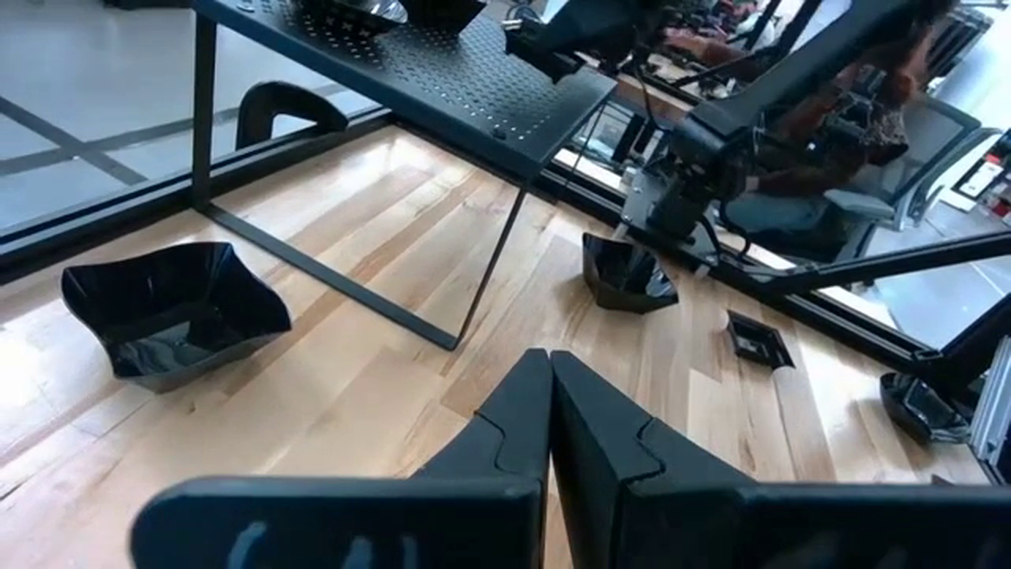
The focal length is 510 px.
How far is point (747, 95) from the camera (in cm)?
56.0
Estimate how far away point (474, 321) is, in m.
0.401
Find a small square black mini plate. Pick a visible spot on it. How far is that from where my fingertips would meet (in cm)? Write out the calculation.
Where the fingertips would meet: at (556, 378), depth ~ 11.0 cm
Small square black mini plate: at (755, 339), depth ~ 51.9 cm
Forward = object depth - fingertip depth = 51.9 - 11.0 = 40.9 cm
Right of the fingertips ~ 24.1 cm
Down from the fingertips ~ 3.2 cm
Distance = sqrt(forward**2 + right**2 + down**2) = sqrt(40.9**2 + 24.1**2 + 3.2**2) = 47.6 cm
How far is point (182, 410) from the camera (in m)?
0.261
